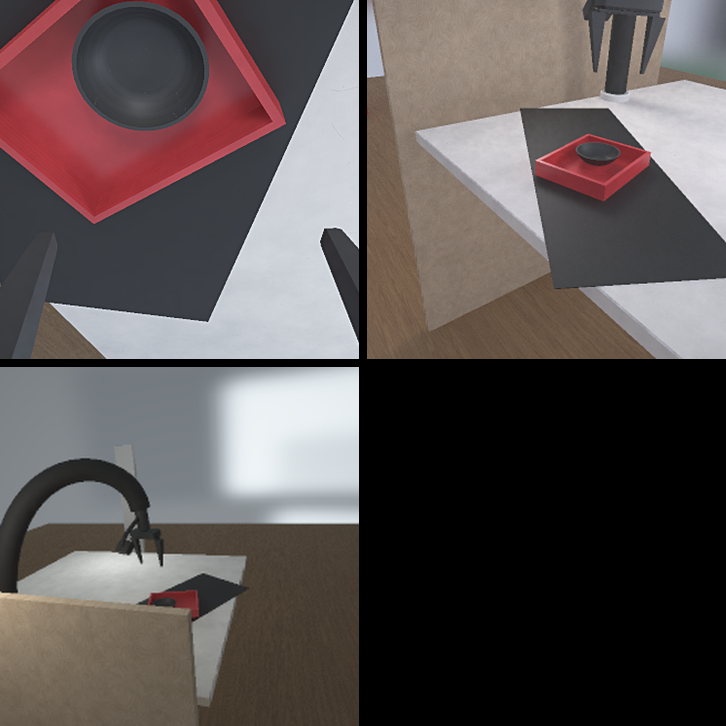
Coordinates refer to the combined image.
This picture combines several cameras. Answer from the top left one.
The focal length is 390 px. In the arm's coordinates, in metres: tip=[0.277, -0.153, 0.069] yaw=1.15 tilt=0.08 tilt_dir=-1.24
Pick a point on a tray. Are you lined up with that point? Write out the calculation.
Tray: at (97, 149)
Where the gripper would land: (190, 47)
Error right in the image ≈ -0.072 m
Error up in the image ≈ -0.090 m
Image right, in the arm's axes = (cos(yaw), sin(yaw)) = (cos(1.15), sin(1.15)) = (0.408, 0.913)
Image up, in the arm's axes = (-sin(yaw), cos(yaw)) = (-0.913, 0.408)
Move = error right × image right + error up × image up = -0.072 × (0.408, 0.913) + (-0.090) × (-0.913, 0.408) = (0.053, -0.102) m
New position = tip + move = (0.277, -0.153) + (0.053, -0.102) = (0.330, -0.255) m
Distance to move = √(0.053² + (-0.102)²) = 0.115 m
Lined up (within 0.02 m)? 0.115 ≥ 0.02, so no
